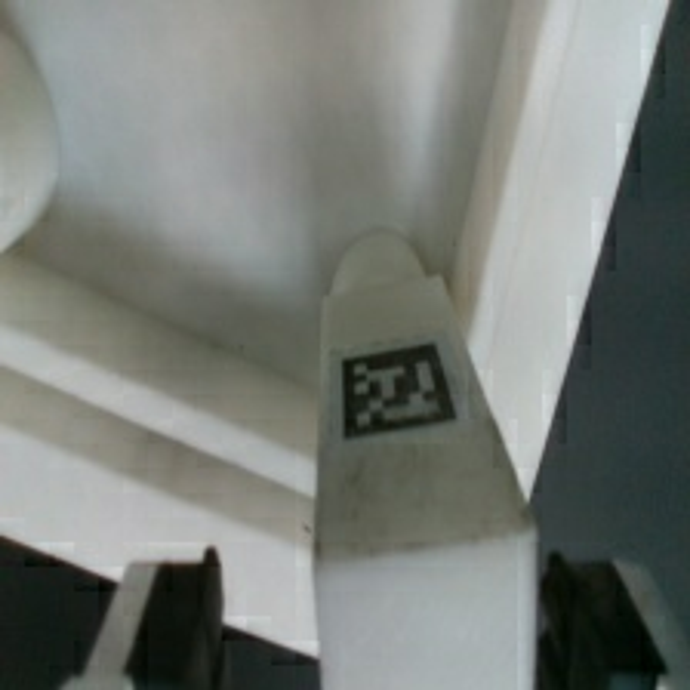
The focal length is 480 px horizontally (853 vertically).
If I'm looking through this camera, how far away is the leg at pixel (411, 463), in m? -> The depth is 0.074 m.
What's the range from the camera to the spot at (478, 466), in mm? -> It's roughly 72 mm from the lens.
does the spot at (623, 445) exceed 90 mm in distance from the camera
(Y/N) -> Y
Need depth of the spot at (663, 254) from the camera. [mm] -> It's 154 mm away.
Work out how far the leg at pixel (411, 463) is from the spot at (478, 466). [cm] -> It's about 1.0 cm.
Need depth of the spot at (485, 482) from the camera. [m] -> It's about 0.069 m away.
